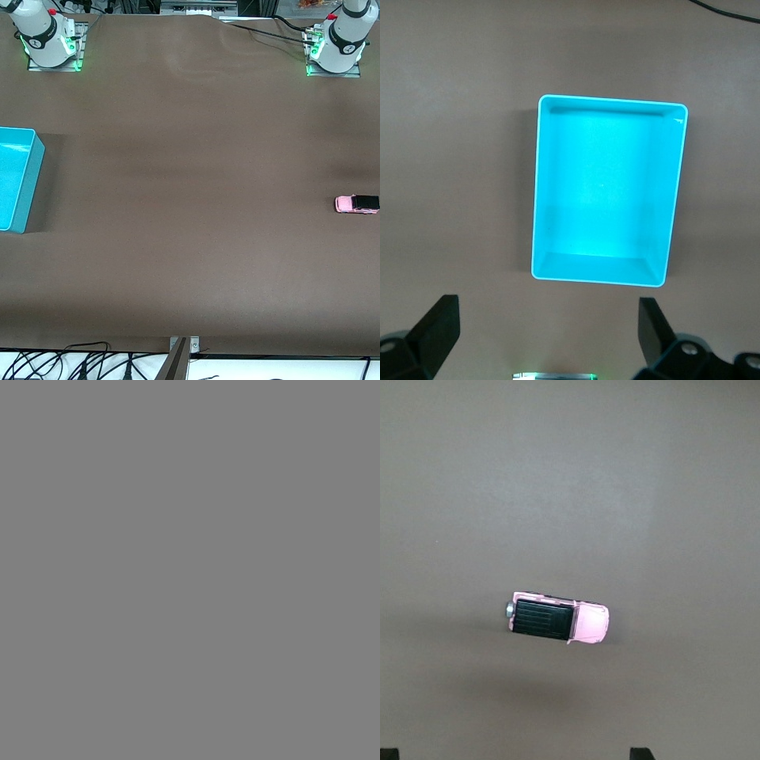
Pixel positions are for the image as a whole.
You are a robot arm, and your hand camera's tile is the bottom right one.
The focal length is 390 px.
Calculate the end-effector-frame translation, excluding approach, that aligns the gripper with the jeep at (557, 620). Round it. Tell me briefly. Jog 3 cm right and 2 cm up.
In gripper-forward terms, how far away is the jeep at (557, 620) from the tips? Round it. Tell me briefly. The jeep at (557, 620): 31 cm.
